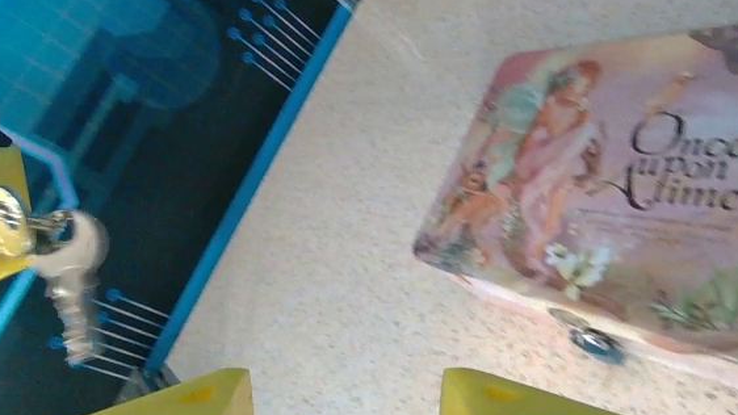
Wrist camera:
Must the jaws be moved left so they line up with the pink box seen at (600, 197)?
nope

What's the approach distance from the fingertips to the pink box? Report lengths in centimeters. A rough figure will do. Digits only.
19

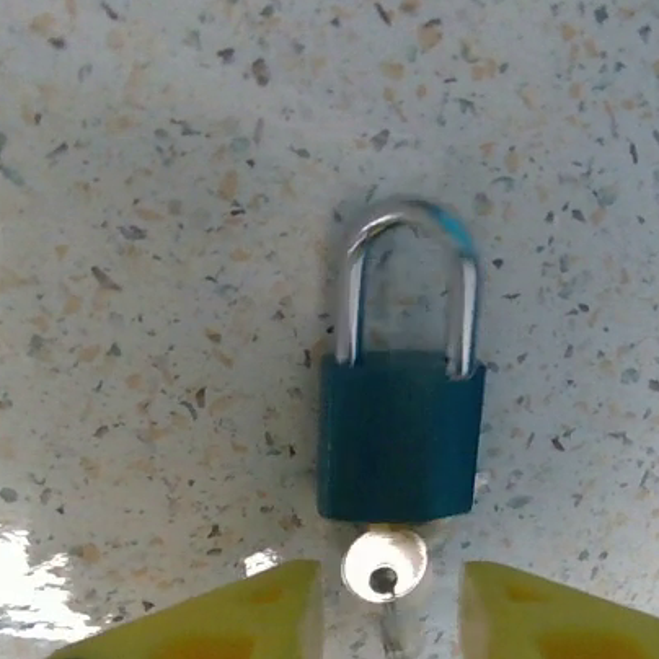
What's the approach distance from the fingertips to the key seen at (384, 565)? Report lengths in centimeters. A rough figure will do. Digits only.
1

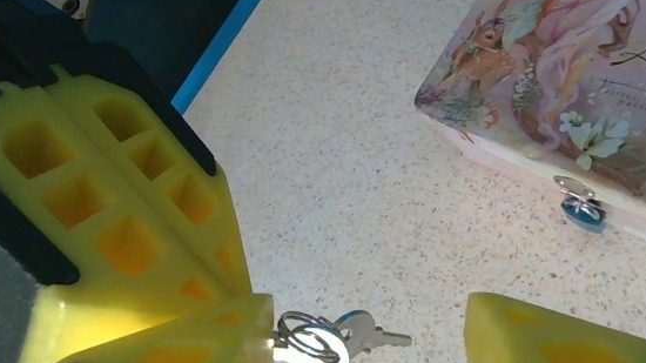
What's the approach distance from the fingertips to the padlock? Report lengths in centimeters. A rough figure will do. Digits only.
15

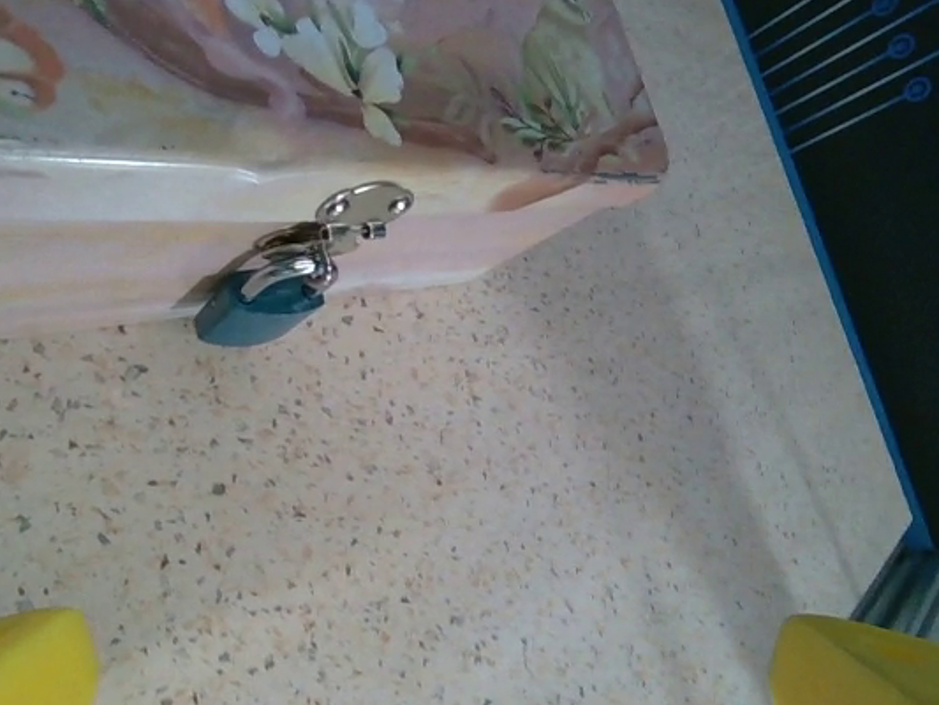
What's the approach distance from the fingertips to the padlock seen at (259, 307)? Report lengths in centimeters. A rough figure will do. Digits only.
8

